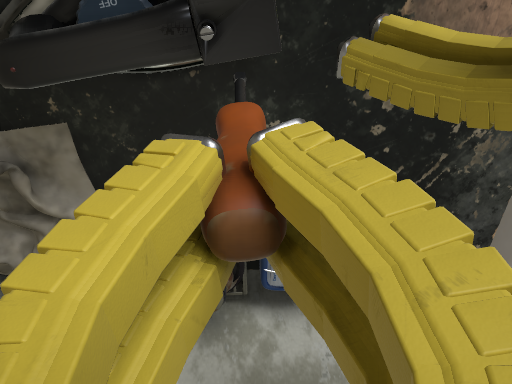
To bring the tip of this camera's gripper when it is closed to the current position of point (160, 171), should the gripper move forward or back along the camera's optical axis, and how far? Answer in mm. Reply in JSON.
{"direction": "back", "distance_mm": 26}

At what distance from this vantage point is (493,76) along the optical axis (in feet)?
0.623

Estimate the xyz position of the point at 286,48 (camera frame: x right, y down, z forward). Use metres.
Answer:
(0.025, -0.117, 0.388)

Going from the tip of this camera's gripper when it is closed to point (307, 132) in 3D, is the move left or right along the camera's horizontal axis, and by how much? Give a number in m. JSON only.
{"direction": "right", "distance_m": 0.018}

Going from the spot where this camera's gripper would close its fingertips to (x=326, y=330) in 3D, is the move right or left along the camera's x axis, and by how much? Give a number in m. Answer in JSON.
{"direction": "right", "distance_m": 0.022}

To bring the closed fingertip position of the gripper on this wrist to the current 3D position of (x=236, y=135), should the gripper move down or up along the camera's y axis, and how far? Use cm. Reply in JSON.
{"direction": "up", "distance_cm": 2.1}

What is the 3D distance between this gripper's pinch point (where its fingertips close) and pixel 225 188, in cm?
1.6

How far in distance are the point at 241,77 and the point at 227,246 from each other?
12.7cm

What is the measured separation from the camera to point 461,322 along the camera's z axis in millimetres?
72

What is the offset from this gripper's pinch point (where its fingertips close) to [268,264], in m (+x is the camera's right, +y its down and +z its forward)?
(0.016, 0.071, 0.333)

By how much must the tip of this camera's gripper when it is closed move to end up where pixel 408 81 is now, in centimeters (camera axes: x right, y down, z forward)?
(7.2, -5.1, 6.7)

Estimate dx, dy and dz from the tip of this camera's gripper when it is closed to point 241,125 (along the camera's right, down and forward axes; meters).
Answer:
(-0.001, -0.026, 0.026)

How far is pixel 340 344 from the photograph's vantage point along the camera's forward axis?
0.112m

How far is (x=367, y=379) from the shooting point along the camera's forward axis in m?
0.101

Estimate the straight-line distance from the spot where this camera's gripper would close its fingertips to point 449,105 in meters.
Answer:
0.113

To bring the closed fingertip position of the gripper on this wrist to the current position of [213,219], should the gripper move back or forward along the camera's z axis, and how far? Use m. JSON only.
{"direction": "back", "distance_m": 0.020}

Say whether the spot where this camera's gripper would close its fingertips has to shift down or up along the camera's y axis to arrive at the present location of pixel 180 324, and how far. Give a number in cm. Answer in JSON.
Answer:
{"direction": "down", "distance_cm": 3.2}

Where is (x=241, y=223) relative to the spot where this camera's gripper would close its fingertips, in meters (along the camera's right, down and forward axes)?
(0.000, 0.007, -0.021)
